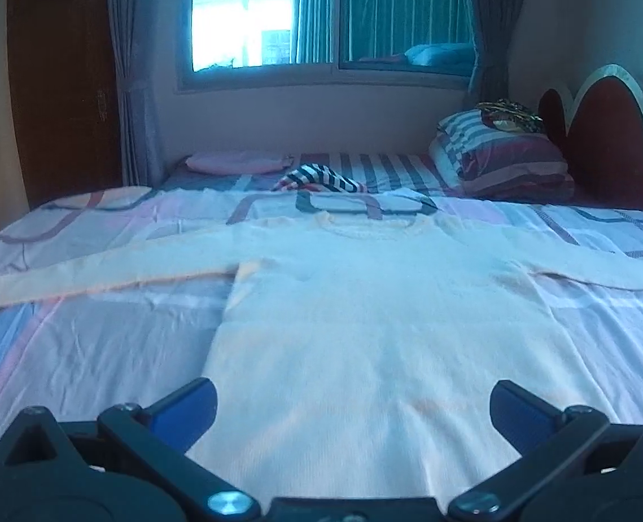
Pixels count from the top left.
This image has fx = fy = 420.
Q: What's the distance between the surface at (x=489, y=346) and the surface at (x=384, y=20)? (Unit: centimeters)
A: 210.9
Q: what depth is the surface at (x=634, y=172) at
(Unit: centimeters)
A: 124.2
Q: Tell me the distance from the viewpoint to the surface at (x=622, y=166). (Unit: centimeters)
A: 130.9
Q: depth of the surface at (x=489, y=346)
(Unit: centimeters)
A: 38.4
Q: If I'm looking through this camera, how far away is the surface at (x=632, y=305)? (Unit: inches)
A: 17.2
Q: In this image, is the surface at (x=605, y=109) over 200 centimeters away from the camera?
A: No
